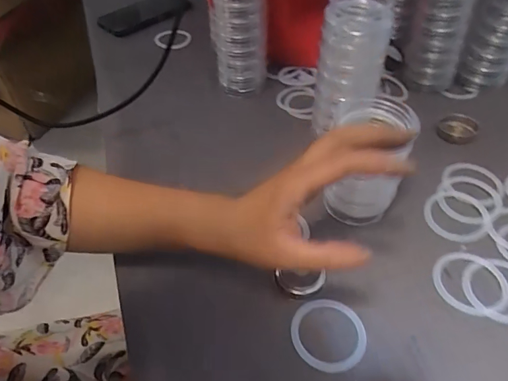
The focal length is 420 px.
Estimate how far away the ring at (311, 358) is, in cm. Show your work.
Edges: (290, 336), (366, 336)
Actual size ≈ 6.1 cm
Size in pixels = 366 - 290 = 76 px
Depth = focal length * actual size / size in pixels = 420 * 6.1 / 76 = 33.7 cm
